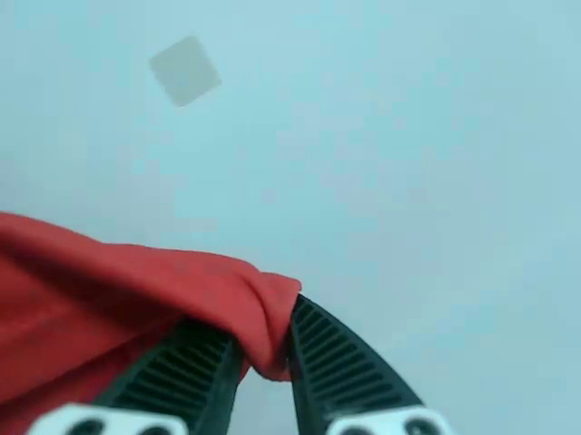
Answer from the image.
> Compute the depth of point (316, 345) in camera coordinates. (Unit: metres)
0.099 m.
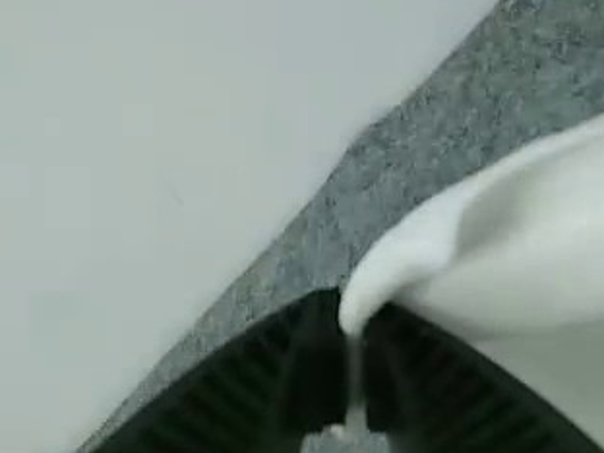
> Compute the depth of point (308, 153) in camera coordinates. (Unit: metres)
0.381 m.
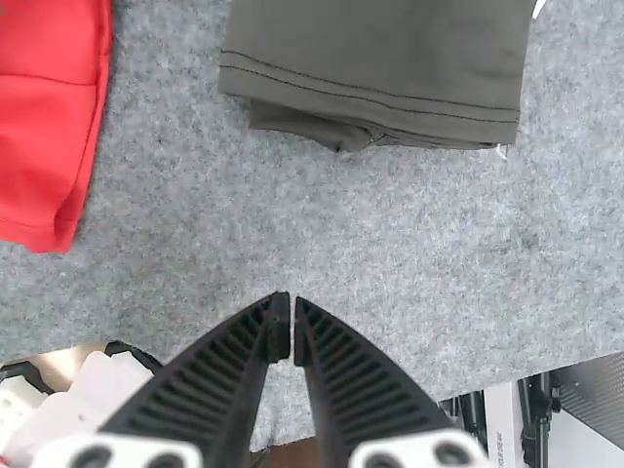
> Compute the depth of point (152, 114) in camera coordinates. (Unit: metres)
0.228 m.
